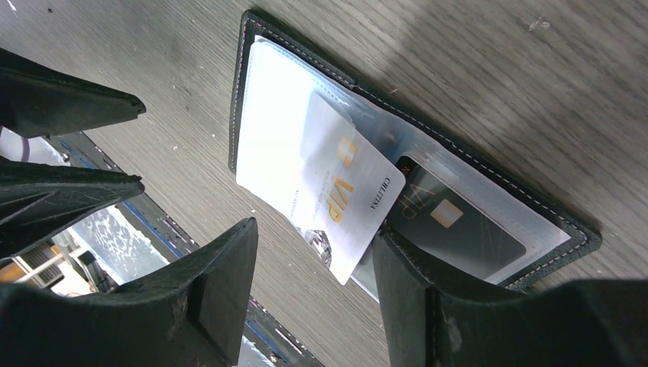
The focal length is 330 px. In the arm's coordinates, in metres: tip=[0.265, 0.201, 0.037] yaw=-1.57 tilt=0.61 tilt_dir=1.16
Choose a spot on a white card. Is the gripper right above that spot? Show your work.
White card: at (336, 190)
Where the gripper would land: (325, 214)
Error right in the picture ≈ 0.005 m
Error up in the picture ≈ 0.016 m
Picture right, in the arm's axes = (cos(yaw), sin(yaw)) = (cos(-1.57), sin(-1.57)) = (0.001, -1.000)
Picture up, in the arm's axes = (-sin(yaw), cos(yaw)) = (1.000, 0.001)
Move = error right × picture right + error up × picture up = 0.005 × (0.001, -1.000) + 0.016 × (1.000, 0.001) = (0.016, -0.005) m
Target = tip + move = (0.265, 0.201) + (0.016, -0.005) = (0.281, 0.196) m
Distance to move = √(0.016² + (-0.005)²) = 0.017 m
Lined up (within 0.02 m)? 0.017 < 0.02, so yes
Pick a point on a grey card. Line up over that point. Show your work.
Grey card: at (458, 225)
Where the gripper would land: (325, 214)
Error right in the picture ≈ 0.056 m
Error up in the picture ≈ 0.017 m, after correcting for the viewing angle (in raw pixels, the point is below the landing spot)
Picture right, in the arm's axes = (cos(yaw), sin(yaw)) = (cos(-1.57), sin(-1.57)) = (0.001, -1.000)
Picture up, in the arm's axes = (-sin(yaw), cos(yaw)) = (1.000, 0.001)
Move = error right × picture right + error up × picture up = 0.056 × (0.001, -1.000) + 0.017 × (1.000, 0.001) = (0.017, -0.056) m
Target = tip + move = (0.265, 0.201) + (0.017, -0.056) = (0.282, 0.145) m
Distance to move = √(0.017² + (-0.056)²) = 0.059 m
Lined up already (within 0.02 m)? 0.059 ≥ 0.02, so no
